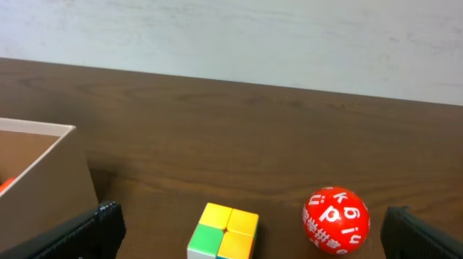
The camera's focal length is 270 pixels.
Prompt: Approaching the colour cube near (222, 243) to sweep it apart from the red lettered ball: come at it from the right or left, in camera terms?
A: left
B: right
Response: B: right

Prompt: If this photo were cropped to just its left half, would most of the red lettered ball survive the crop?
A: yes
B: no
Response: B: no

